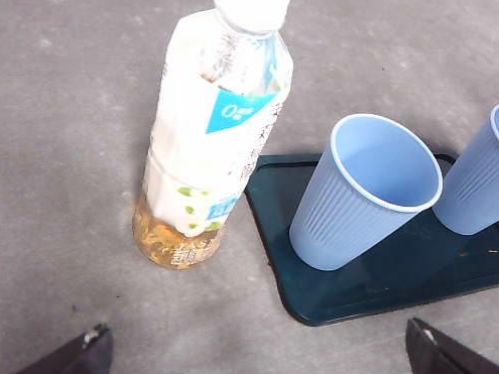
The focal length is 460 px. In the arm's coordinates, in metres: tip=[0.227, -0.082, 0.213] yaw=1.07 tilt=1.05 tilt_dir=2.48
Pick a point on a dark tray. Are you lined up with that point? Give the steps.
Dark tray: pixel (384, 285)
Going straight down, the gripper lands: below the picture
Error right in the picture ≈ 0.155 m
Error up in the picture ≈ 0.143 m
Picture right, in the arm's axes = (cos(yaw), sin(yaw)) = (cos(1.07), sin(1.07)) = (0.480, 0.877)
Picture up, in the arm's axes = (-sin(yaw), cos(yaw)) = (-0.877, 0.480)
Move = error right * picture right + error up * picture up = 0.155 * (0.480, 0.877) + 0.143 * (-0.877, 0.480) = (-0.051, 0.205) m
Goal = tip + move = (0.227, -0.082) + (-0.051, 0.205) = (0.176, 0.123) m
Length of the move = sqrt((-0.051)^2 + 0.205^2) = 0.211 m
Lined up (within 0.02 m)? 0.211 >= 0.02, so no
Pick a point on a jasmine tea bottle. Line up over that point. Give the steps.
Jasmine tea bottle: pixel (214, 133)
Going straight down, the gripper lands: below the picture
Error right in the picture ≈ -0.014 m
Error up in the picture ≈ 0.119 m
Picture right, in the arm's axes = (cos(yaw), sin(yaw)) = (cos(1.07), sin(1.07)) = (0.480, 0.877)
Picture up, in the arm's axes = (-sin(yaw), cos(yaw)) = (-0.877, 0.480)
Move = error right * picture right + error up * picture up = -0.014 * (0.480, 0.877) + 0.119 * (-0.877, 0.480) = (-0.111, 0.045) m
Goal = tip + move = (0.227, -0.082) + (-0.111, 0.045) = (0.116, -0.037) m
Length of the move = sqrt((-0.111)^2 + 0.045^2) = 0.120 m
Already lined up (within 0.02 m)? 0.120 >= 0.02, so no
